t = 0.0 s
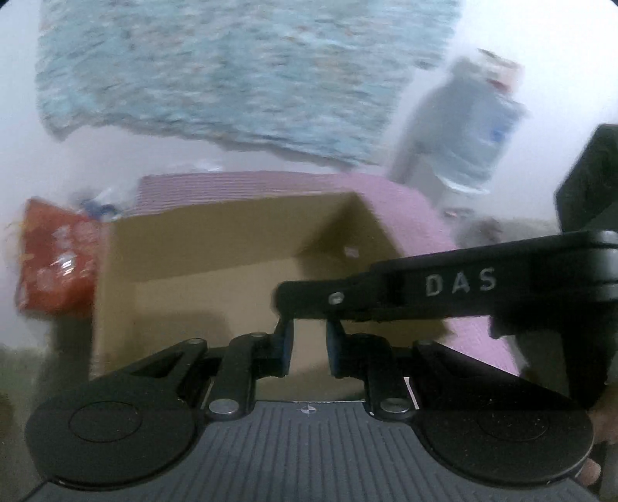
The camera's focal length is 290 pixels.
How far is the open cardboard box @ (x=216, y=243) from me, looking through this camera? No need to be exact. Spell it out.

Thirty-three centimetres.

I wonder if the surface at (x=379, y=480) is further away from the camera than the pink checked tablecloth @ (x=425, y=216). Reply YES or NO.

NO.

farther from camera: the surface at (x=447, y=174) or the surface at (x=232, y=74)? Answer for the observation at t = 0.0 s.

The surface at (x=447, y=174).

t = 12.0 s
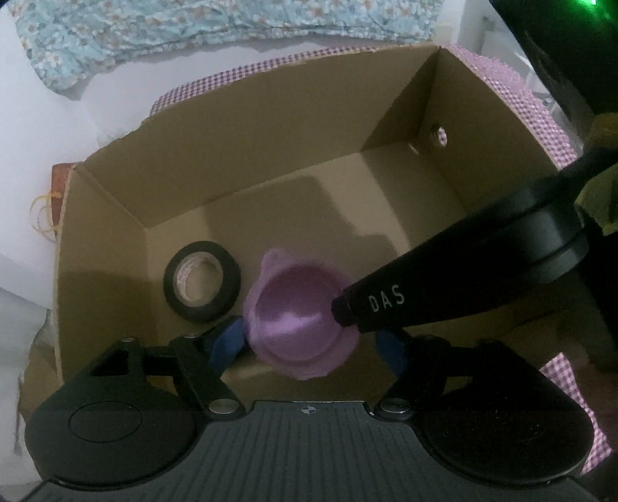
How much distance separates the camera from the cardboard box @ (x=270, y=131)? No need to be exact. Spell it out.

Twenty-one centimetres.

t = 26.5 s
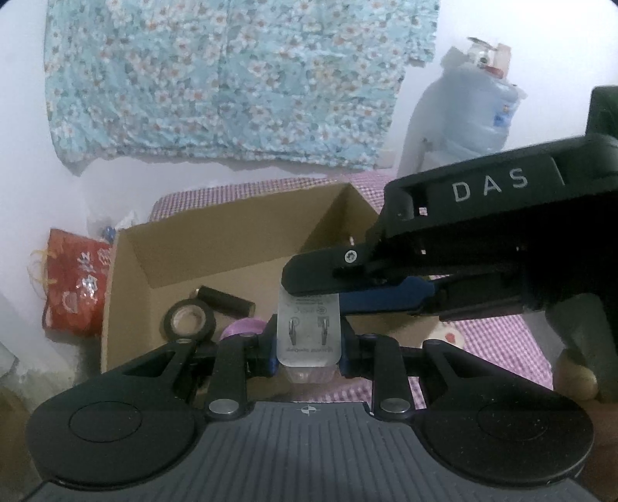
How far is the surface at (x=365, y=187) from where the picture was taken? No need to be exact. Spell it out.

Fifty-seven centimetres.

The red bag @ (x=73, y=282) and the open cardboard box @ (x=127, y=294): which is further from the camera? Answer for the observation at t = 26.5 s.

The red bag.

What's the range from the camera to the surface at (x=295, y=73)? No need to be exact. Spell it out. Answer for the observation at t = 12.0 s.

Eighteen centimetres.

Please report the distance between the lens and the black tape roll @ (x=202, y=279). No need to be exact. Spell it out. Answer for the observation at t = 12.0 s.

Twenty-three centimetres.

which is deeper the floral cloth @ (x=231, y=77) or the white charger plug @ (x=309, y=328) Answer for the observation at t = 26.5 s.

The floral cloth.

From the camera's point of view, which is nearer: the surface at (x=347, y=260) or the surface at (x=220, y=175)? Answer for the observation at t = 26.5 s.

The surface at (x=347, y=260).

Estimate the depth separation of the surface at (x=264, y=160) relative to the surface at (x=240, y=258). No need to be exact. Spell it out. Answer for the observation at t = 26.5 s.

Fifty-seven centimetres.

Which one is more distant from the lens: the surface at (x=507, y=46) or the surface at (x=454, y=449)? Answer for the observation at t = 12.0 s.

The surface at (x=507, y=46).

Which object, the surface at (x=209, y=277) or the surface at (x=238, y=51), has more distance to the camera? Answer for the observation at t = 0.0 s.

The surface at (x=238, y=51).

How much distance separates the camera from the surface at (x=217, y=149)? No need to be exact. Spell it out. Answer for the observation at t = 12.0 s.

Twenty-one centimetres.

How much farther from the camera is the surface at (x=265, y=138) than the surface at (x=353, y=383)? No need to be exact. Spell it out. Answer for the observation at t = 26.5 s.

Sixty-two centimetres.

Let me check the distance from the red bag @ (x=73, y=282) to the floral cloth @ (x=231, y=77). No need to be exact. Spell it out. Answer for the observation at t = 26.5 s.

Seventy-two centimetres.

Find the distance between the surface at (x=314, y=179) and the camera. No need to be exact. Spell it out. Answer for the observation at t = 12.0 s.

Twenty-six centimetres.

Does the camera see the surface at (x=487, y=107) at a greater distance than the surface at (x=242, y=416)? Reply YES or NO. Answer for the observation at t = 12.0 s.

YES.

